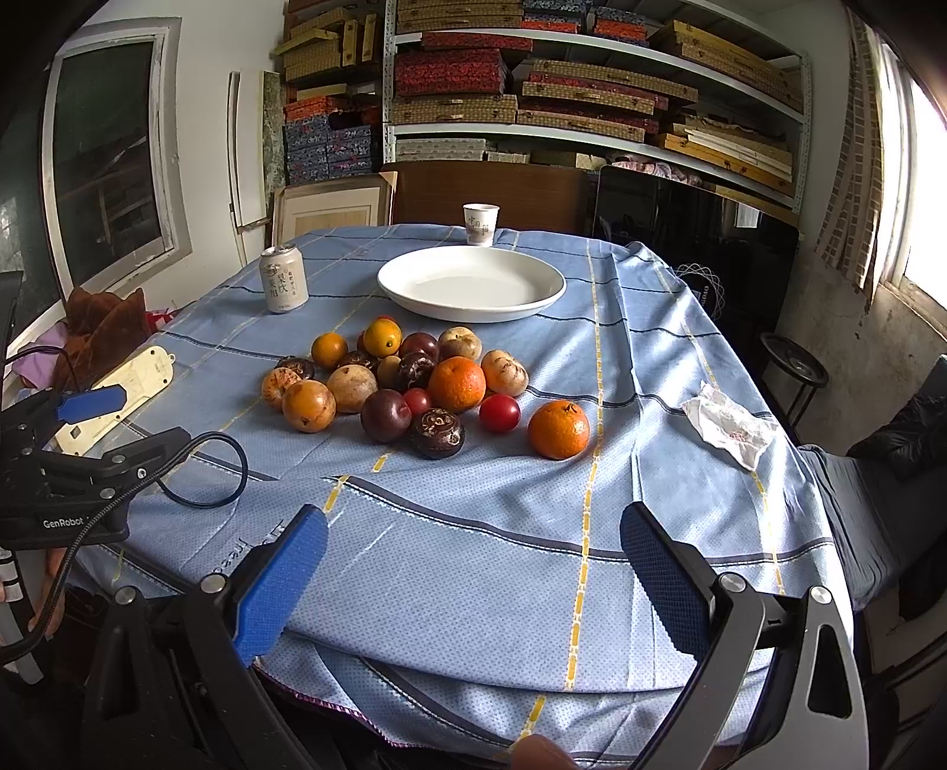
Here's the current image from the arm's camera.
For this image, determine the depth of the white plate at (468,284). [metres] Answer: Around 0.516 metres.
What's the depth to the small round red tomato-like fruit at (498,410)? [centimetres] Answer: The depth is 28.3 centimetres.
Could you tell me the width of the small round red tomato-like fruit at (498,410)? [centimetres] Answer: Something like 3.2 centimetres.
